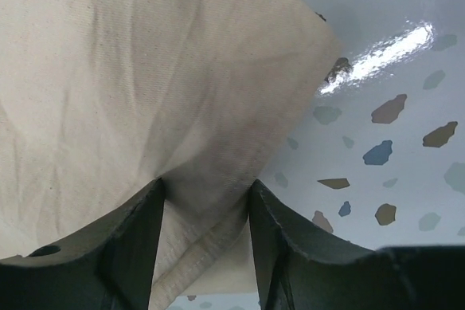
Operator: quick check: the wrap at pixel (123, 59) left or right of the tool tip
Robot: left
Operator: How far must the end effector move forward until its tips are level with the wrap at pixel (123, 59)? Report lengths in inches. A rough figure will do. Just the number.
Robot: 2
